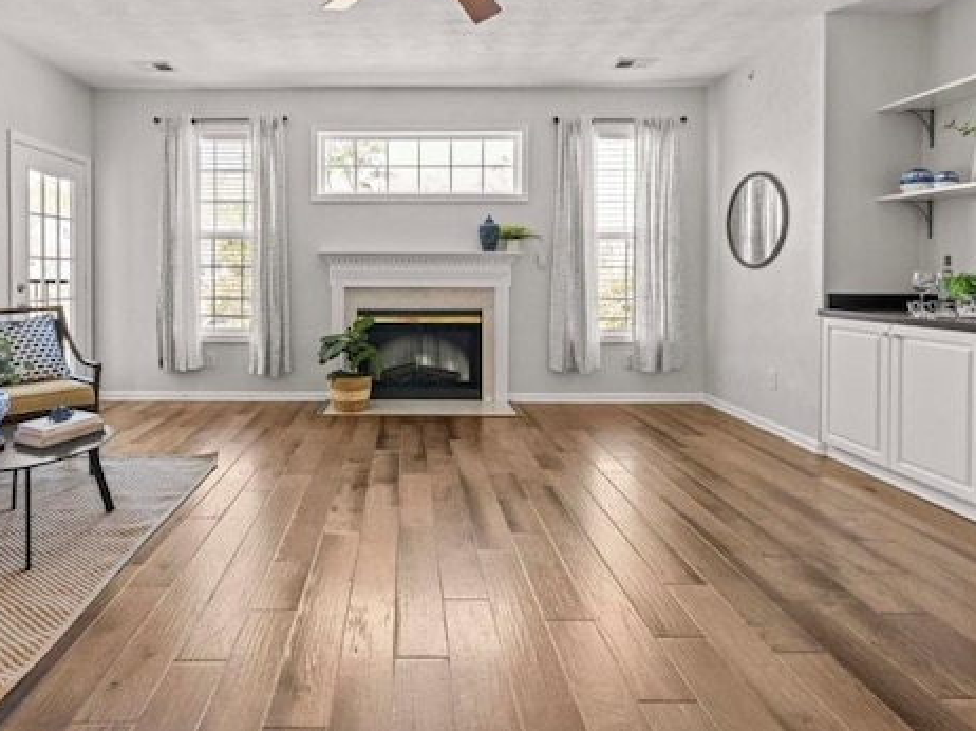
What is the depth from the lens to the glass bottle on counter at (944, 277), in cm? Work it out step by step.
Opposite edges: (947, 253), (943, 300)
True size across the line of sight ~ 24.2 cm
Size in the image = sqrt((947 - 943)**2 + (300 - 253)**2) = 47 px
Focal length ~ 650 px
Depth = focal length * true size / size in the image = 650 * 24.2 / 47 = 334.7 cm
